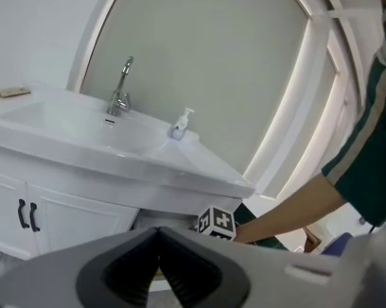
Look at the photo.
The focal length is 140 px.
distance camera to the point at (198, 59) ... 823 mm
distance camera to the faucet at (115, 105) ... 545 mm
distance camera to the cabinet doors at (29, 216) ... 191 mm
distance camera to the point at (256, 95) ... 1121 mm
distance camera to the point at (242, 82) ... 1021 mm
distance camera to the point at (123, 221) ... 320 mm
